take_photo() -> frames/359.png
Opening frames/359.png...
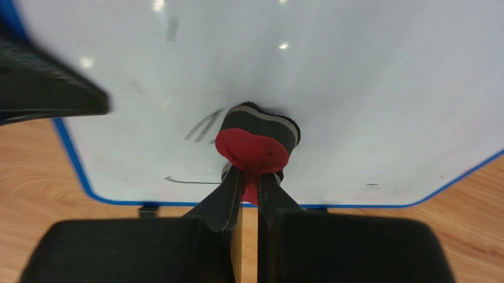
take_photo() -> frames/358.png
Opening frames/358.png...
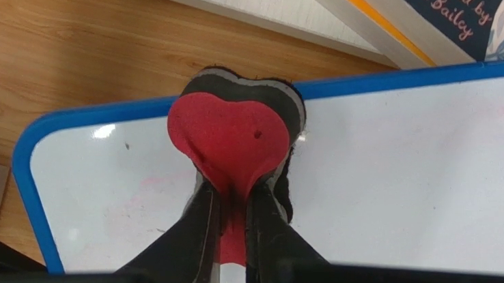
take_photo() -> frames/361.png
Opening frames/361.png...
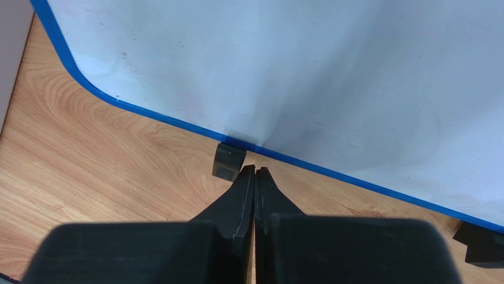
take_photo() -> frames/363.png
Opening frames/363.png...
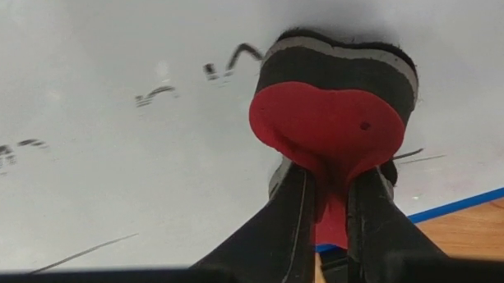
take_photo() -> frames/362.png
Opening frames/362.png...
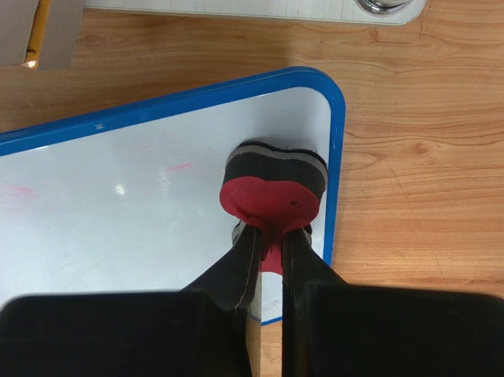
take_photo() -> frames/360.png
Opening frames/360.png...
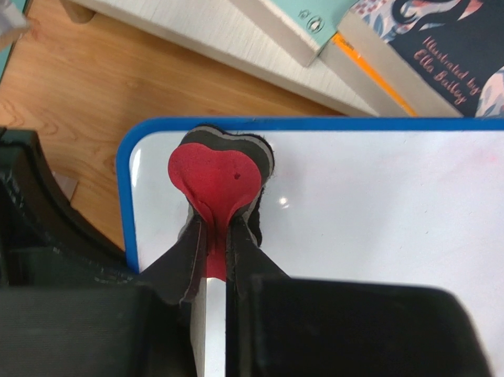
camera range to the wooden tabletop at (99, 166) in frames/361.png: 17 cm
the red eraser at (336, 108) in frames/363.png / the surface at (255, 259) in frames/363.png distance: 4 cm
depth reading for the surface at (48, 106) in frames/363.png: 14 cm
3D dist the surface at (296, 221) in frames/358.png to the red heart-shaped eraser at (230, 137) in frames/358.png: 7 cm
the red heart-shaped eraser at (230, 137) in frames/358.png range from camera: 12 cm
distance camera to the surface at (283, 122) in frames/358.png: 12 cm
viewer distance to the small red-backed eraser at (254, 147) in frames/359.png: 12 cm
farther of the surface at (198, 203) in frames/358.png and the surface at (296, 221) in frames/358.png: the surface at (296, 221) in frames/358.png
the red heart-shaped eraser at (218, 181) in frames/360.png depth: 12 cm
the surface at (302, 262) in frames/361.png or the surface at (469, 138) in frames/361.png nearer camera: the surface at (302, 262) in frames/361.png
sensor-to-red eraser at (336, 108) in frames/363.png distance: 11 cm
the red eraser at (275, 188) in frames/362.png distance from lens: 12 cm
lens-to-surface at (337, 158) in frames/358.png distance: 17 cm
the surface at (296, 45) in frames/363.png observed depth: 12 cm
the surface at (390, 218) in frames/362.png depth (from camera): 25 cm
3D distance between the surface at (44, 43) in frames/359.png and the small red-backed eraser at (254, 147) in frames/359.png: 9 cm
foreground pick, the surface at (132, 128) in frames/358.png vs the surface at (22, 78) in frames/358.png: the surface at (132, 128) in frames/358.png
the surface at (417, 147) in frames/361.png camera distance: 13 cm
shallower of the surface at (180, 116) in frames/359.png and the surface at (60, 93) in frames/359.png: the surface at (60, 93) in frames/359.png
